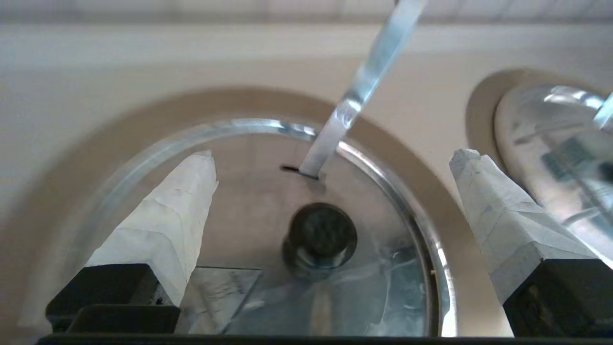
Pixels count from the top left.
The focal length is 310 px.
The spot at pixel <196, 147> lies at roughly 246 millimetres from the camera.
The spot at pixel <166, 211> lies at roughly 90 millimetres from the camera.
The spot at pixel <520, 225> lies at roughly 84 millimetres from the camera.
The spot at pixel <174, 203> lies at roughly 94 millimetres from the camera.
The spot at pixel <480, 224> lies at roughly 103 millimetres from the camera.
